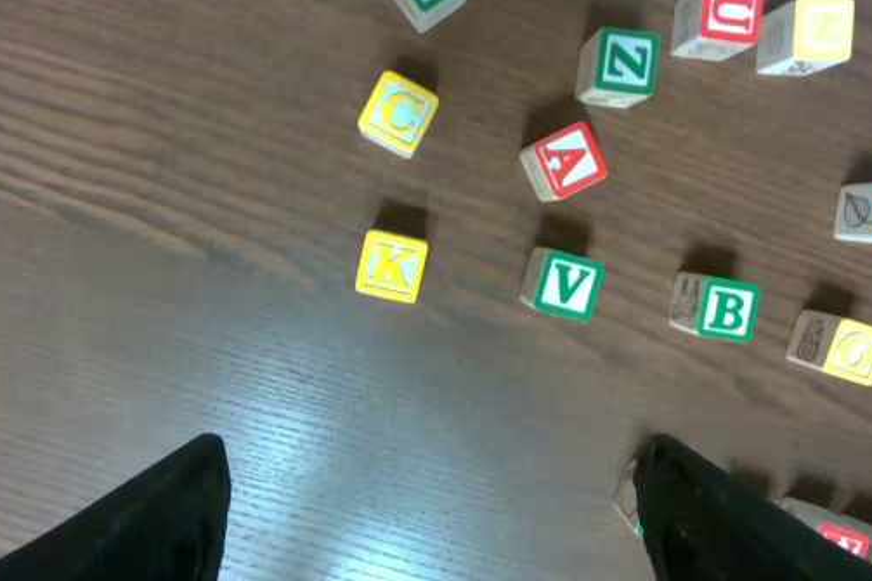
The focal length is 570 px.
[request] the yellow cube seen at (399, 111), width
(in centimeters)
[reply] roughly 3.0 centimeters
